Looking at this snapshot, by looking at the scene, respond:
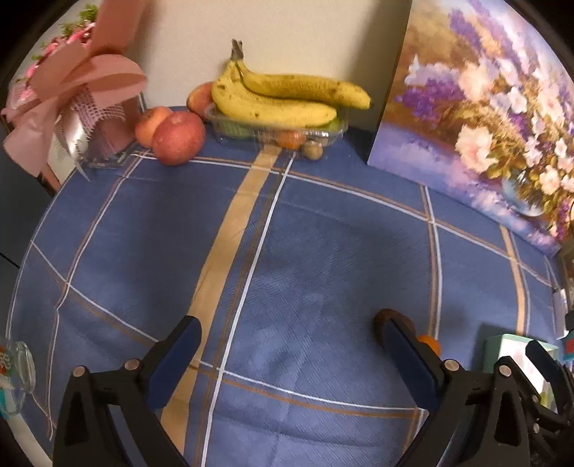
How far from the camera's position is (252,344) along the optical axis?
173 millimetres

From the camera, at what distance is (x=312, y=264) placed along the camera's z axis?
0.208 m

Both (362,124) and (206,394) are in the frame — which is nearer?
(206,394)

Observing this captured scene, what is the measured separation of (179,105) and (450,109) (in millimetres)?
467

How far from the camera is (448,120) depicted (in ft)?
0.631

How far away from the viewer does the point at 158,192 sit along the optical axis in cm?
23.7

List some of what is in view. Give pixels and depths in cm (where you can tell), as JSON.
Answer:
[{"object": "pink wrapped bouquet", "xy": [72, 97]}, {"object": "tabletop", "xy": [322, 252], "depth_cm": 21.4}]

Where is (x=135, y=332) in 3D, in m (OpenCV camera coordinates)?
(-0.149, 0.077, 0.164)

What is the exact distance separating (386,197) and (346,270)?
0.120 meters

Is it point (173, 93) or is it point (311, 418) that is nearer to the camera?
point (311, 418)

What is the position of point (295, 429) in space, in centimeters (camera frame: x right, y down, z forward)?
(0.5, 15.0, 14.2)

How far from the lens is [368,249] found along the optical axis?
0.219 metres

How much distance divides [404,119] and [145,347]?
385 mm

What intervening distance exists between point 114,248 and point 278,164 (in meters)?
0.228

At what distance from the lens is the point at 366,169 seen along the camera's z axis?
27.6cm

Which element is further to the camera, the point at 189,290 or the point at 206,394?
the point at 189,290

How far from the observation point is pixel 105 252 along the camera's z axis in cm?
19.5

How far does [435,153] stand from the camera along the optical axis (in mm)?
234
